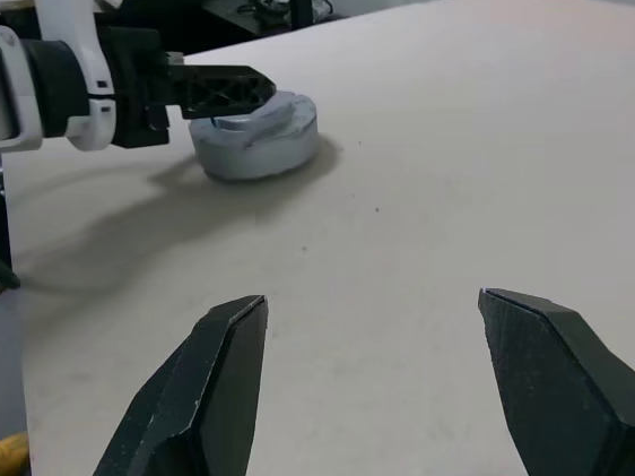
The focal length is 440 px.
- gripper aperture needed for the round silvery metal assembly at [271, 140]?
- 4.1 cm
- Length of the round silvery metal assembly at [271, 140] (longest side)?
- 8.7 cm
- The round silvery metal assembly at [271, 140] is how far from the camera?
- 29.2 cm
